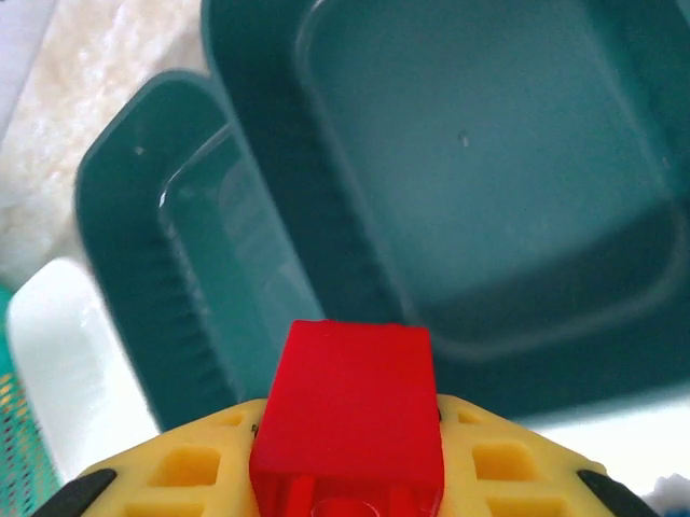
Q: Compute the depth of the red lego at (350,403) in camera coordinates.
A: 2.8 in.
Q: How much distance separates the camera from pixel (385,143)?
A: 9.2 in.
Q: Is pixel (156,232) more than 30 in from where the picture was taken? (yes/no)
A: No.
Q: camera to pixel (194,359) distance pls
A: 12.5 in.
